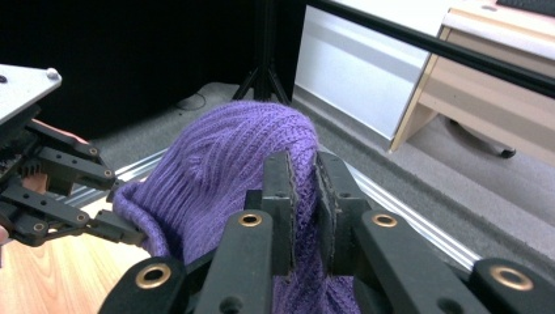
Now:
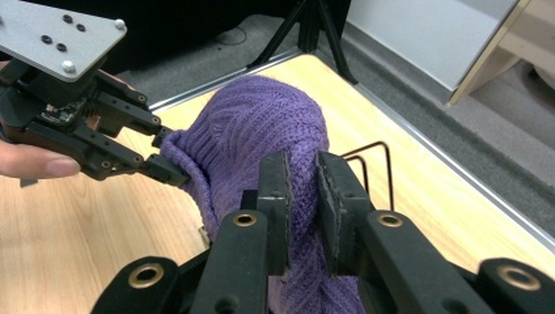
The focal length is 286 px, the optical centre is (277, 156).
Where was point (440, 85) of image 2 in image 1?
[380, 135]
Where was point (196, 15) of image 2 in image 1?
[157, 86]
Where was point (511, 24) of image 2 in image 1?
[423, 86]
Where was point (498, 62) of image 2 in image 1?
[422, 114]
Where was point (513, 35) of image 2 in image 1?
[427, 94]
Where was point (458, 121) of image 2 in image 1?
[400, 165]
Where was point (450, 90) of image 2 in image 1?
[389, 139]
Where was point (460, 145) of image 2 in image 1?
[403, 187]
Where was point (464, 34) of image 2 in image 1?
[391, 94]
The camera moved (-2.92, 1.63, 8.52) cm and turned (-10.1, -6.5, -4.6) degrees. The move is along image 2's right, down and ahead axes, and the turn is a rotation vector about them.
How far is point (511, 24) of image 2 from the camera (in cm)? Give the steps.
Same point in image 1: (423, 86)
Lens distortion: small
With the camera's turn undone = (423, 86) rotated by (10.1, 6.5, 4.6) degrees = (486, 38)
Parallax in x = 486 - 511 = -25 px
Pixels from centre = 486 - 277 = 209 px
Depth = (focal length × move right - pixels from centre × move ahead) / parallax = (286 × (-2.92) - 209 × 8.52) / (-25) = (-835.12 - 1780.68) / (-25) = -2615.8 / (-25) = 104.6 cm
